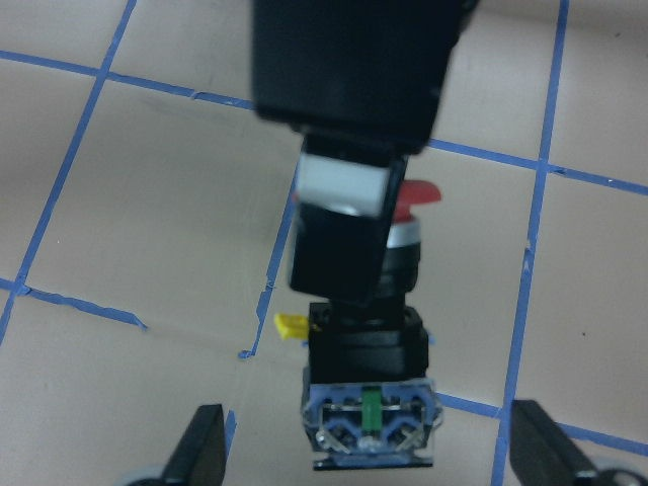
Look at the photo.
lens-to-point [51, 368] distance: 47.1 centimeters
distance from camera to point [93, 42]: 54.9 centimeters
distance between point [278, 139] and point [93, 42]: 25.3 centimeters
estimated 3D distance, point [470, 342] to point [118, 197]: 39.7 centimeters
